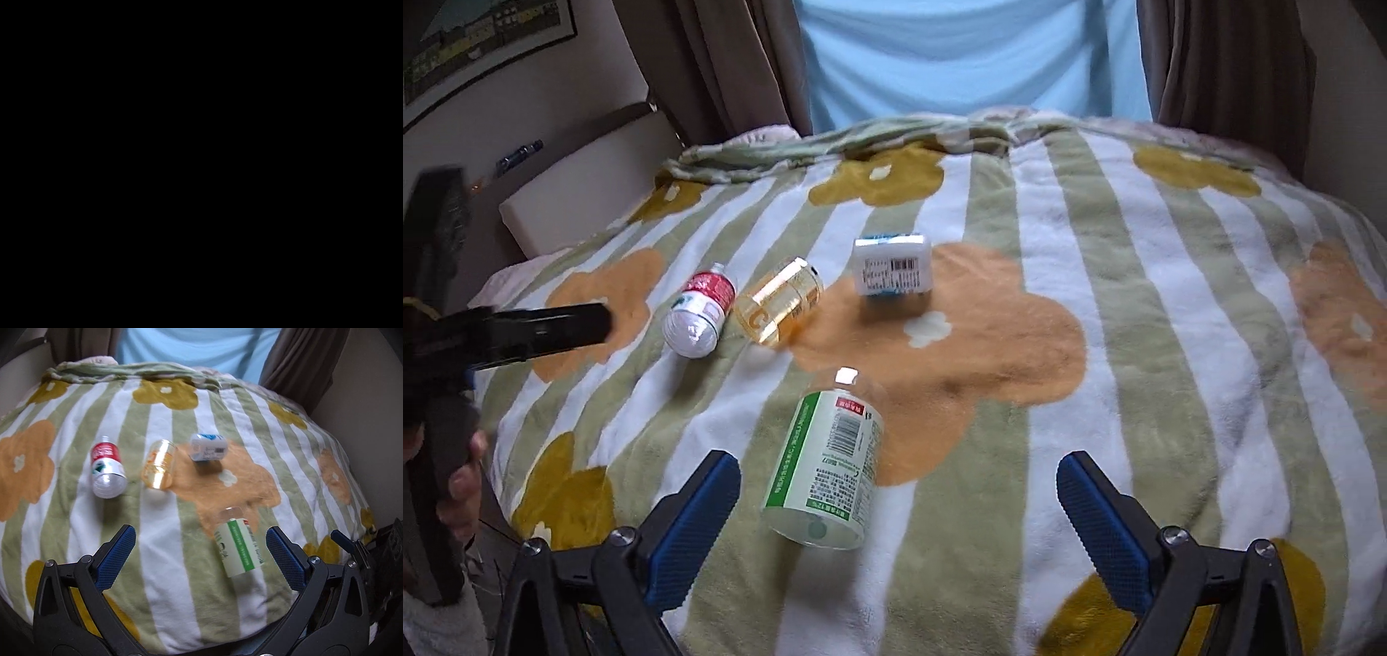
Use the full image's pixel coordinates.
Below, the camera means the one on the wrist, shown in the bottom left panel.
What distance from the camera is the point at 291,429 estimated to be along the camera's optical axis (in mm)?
558

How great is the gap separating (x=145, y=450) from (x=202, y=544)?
9.40 inches

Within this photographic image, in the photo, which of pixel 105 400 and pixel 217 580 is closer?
pixel 217 580

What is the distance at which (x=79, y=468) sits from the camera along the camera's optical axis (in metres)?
0.26

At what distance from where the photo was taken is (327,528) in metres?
0.34

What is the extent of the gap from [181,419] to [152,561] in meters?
0.38

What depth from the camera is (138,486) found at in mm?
281

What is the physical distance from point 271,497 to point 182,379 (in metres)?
0.56

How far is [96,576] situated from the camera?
57 millimetres

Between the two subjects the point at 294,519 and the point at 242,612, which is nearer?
the point at 242,612

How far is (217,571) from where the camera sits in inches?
8.97

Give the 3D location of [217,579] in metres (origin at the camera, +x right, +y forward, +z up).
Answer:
(0.026, 0.218, -0.158)

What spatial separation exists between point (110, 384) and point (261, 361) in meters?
1.11

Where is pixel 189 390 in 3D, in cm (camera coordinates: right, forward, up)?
(-4.7, 52.4, 35.5)

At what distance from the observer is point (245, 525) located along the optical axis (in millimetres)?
230

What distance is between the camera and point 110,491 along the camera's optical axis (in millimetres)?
229
